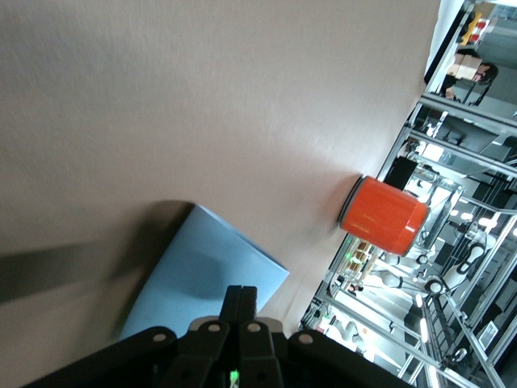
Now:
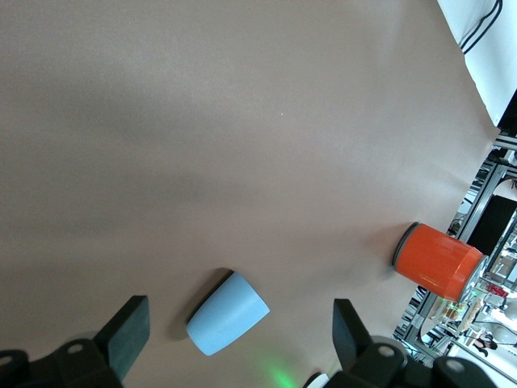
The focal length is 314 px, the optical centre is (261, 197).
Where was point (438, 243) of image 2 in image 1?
[388, 196]
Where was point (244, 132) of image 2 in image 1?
out of view
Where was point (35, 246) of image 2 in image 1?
out of view
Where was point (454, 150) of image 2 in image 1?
[402, 99]
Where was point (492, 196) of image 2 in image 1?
[396, 157]
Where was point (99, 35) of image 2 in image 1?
out of view
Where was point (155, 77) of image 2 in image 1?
out of view
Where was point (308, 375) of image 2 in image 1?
hidden
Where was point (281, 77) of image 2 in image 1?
out of view
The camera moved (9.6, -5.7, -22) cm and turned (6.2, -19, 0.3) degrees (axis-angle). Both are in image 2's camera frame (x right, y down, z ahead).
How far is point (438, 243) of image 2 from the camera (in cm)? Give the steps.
Same point in image 1: (388, 196)
Lens distortion: small
With the camera's turn undone = (388, 196) rotated by (-6.2, 19, -0.3) degrees = (536, 233)
Shift in x = 536 - 438 = 98 px
Pixels from centre = 536 - 261 = 275 px
Depth = (focal length * move right - pixels from centre * move ahead) / shift = (314 * 9.6 - 275 * (-22)) / 98 = (3014.4 - (-6050)) / 98 = 9064.4 / 98 = 92.5 cm
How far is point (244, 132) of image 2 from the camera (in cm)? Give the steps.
Same point in image 1: out of view, so can't triangulate
Depth: about 39.8 cm
